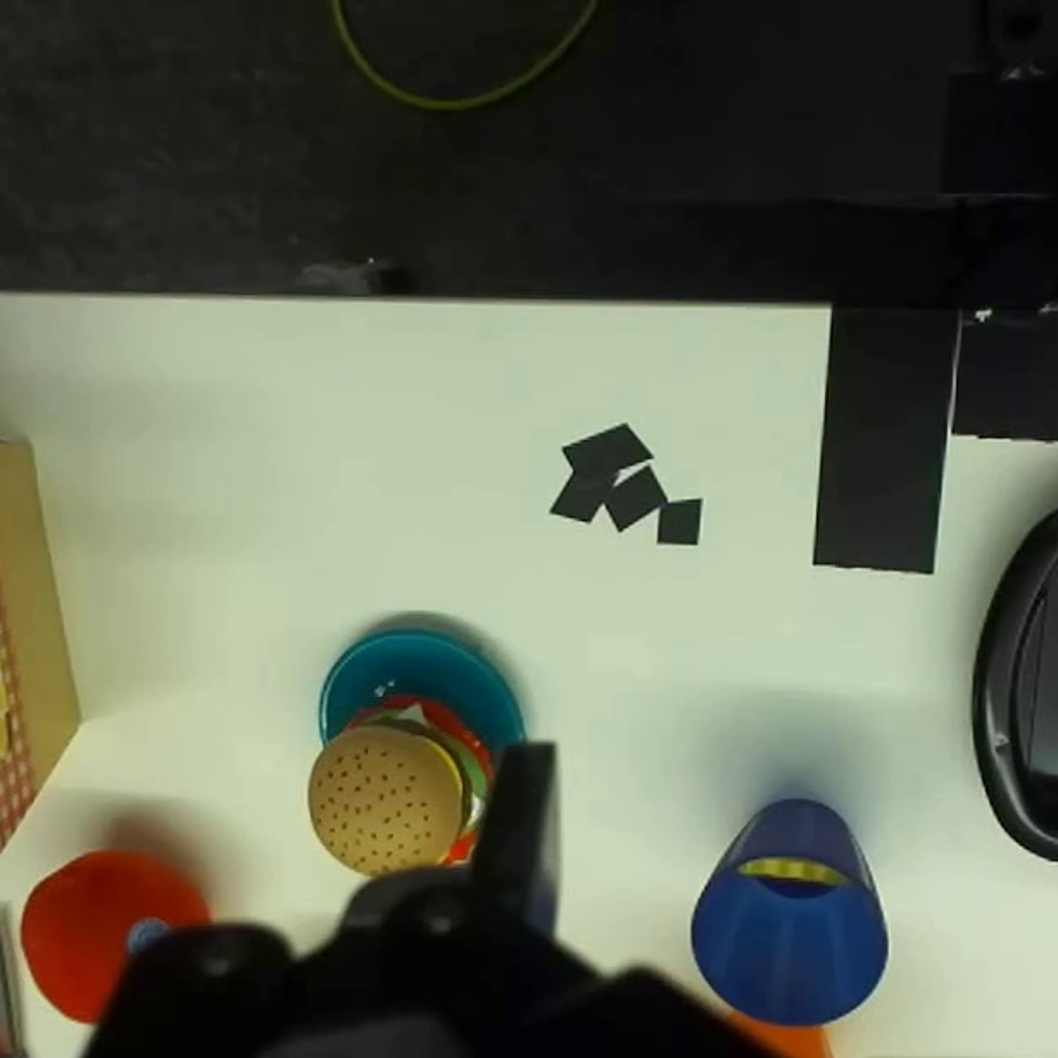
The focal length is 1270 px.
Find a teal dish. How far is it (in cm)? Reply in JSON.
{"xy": [428, 667], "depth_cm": 58.0}
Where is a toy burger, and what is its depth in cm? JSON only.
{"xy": [385, 801], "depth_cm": 54.1}
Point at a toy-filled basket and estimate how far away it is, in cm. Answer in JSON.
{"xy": [33, 604], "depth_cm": 58.8}
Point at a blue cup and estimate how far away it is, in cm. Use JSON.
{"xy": [793, 950], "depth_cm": 55.1}
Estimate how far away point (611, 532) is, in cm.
55.5
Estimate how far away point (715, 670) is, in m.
0.564
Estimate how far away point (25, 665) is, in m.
0.575
